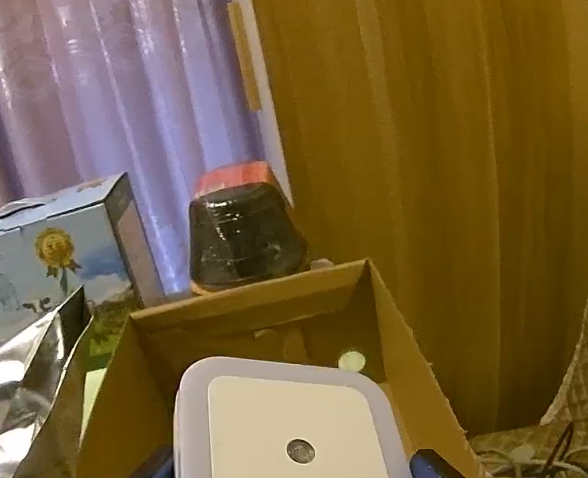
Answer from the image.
Prompt: Would point (451, 302) be farther from the viewpoint than point (144, 358)? (Y/N)
Response: Y

Prompt: Hey, which is nearer the camera, point (175, 51) or point (436, 28)?
Response: Point (436, 28)

Prompt: Could you estimate how far point (4, 234) is from the camera?
Response: 21.7 inches

